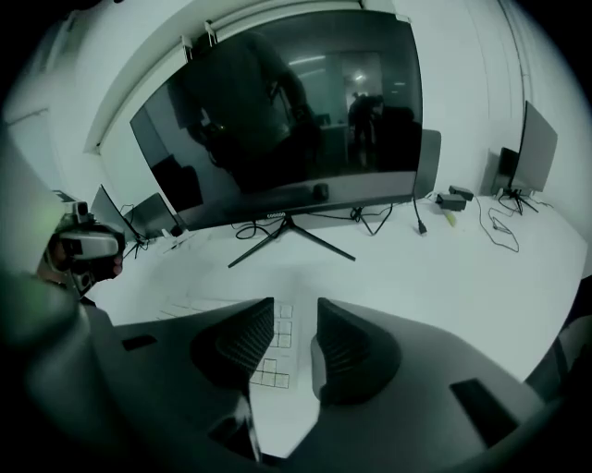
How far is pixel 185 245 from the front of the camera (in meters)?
0.522

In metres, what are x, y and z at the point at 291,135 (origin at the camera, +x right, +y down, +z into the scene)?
(-0.006, -0.162, 0.205)

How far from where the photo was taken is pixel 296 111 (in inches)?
6.99

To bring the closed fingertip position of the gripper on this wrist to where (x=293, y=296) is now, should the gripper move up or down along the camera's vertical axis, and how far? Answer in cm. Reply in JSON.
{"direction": "down", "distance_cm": 7.5}

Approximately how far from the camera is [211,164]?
245 mm

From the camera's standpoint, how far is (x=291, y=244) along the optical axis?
38.8 cm

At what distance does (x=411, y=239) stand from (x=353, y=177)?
235mm

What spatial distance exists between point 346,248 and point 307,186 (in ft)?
0.593

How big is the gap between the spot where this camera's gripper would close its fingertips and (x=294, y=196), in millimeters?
220

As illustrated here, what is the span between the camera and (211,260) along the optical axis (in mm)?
407

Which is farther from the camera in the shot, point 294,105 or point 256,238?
point 256,238

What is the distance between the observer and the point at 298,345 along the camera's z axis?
0.635ft

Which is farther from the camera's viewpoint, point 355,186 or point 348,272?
point 348,272

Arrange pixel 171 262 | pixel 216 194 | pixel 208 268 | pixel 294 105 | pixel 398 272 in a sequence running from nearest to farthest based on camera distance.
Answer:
pixel 294 105
pixel 398 272
pixel 216 194
pixel 208 268
pixel 171 262

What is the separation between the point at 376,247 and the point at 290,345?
285 mm

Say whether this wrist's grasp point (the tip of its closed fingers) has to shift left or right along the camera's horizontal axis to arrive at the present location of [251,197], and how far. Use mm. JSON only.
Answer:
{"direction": "left", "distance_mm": 89}

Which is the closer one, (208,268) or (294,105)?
(294,105)

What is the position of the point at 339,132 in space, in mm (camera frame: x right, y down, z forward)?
(71, -164, 194)

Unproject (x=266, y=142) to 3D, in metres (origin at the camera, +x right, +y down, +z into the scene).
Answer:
(-0.049, -0.157, 0.215)

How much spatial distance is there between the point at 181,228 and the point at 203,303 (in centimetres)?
46.9

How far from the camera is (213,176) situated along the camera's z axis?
26.3 cm

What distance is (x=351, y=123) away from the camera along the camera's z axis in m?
0.181

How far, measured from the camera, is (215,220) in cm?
34.6

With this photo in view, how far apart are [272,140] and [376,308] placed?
1.134ft

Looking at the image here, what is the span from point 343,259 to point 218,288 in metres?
0.316

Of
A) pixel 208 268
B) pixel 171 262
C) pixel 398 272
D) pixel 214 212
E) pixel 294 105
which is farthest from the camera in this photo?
pixel 171 262

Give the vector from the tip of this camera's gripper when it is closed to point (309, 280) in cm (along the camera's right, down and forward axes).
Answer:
(3.7, 4.9, 18.3)
